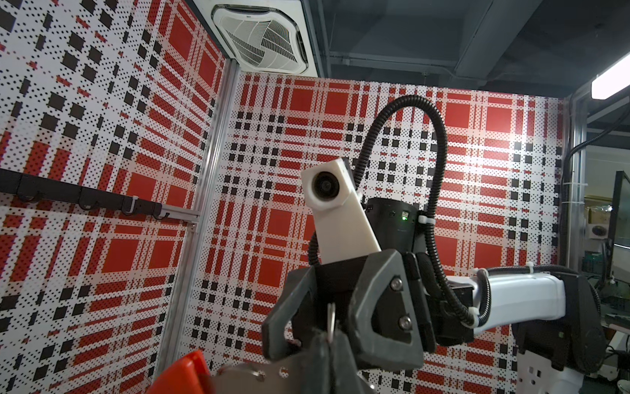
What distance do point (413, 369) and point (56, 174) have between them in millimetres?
599

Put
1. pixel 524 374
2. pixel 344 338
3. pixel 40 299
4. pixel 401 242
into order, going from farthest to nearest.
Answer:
pixel 40 299
pixel 524 374
pixel 401 242
pixel 344 338

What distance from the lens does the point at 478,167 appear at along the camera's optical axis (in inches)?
27.13

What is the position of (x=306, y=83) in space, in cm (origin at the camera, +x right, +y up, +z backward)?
(-2.6, 34.1, -82.8)

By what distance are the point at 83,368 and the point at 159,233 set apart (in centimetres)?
29.3

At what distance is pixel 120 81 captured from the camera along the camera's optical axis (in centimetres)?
53.6

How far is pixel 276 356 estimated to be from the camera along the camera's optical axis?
0.115 metres

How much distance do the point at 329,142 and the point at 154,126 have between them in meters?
0.453

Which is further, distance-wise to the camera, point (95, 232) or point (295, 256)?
point (295, 256)

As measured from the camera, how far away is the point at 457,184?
692mm

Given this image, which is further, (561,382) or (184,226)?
(184,226)

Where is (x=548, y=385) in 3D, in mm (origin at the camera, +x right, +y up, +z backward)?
(317, -240, -317)

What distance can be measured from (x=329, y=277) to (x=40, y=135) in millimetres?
526

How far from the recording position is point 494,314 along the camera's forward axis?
0.930 feet

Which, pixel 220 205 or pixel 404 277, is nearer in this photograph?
pixel 404 277

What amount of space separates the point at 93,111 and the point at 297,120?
480 millimetres

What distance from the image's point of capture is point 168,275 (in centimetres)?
73.8

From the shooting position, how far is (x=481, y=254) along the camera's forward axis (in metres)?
0.650

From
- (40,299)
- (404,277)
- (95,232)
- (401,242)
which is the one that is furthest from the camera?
(95,232)

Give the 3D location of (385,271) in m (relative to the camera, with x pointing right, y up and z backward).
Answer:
(0.041, -0.040, -0.142)

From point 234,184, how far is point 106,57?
397 millimetres

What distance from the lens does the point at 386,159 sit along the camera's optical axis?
739 mm

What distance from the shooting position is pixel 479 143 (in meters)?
0.699
